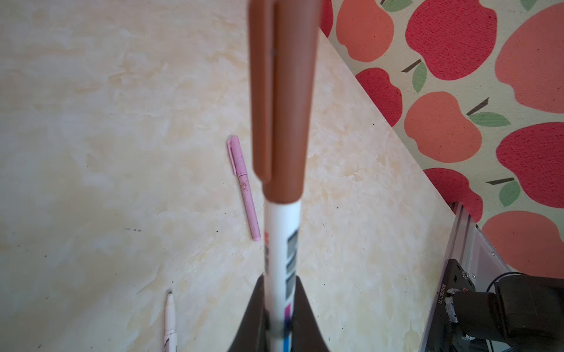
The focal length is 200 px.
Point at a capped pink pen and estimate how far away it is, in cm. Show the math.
Location: (244, 189)
Opposite edges: (231, 136), (257, 241)
Apparent size = √((257 - 231)² + (241 - 136)²) = 108 px
Actual size ≈ 13.7 cm
Depth = focal length · actual size / apparent size = 200 · 13.7 / 108 = 25.4 cm
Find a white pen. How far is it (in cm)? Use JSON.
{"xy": [282, 241], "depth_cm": 5.4}
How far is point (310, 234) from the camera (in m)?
0.286
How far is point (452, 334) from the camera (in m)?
0.320
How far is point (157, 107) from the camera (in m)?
0.255
